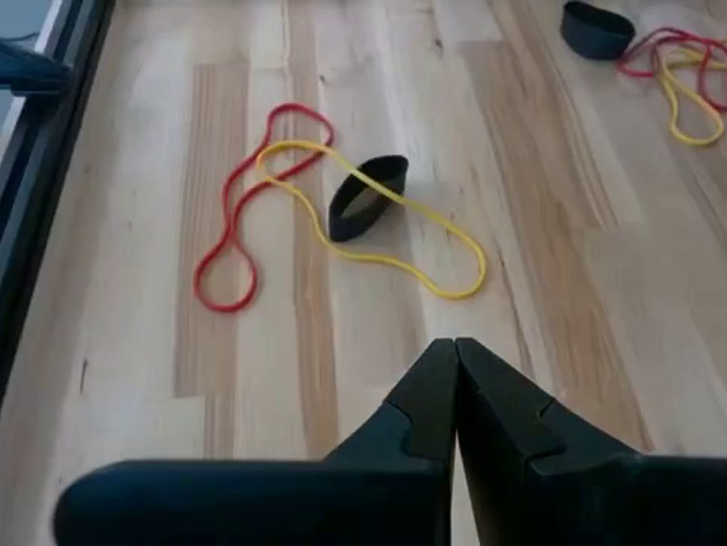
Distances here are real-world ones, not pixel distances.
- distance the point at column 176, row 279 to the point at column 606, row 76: 30.2 centimeters
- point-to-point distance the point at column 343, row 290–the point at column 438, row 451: 18.8 centimeters
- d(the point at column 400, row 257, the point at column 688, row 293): 15.0 centimeters
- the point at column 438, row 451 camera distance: 5.8 centimeters
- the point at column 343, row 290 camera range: 24.5 centimeters
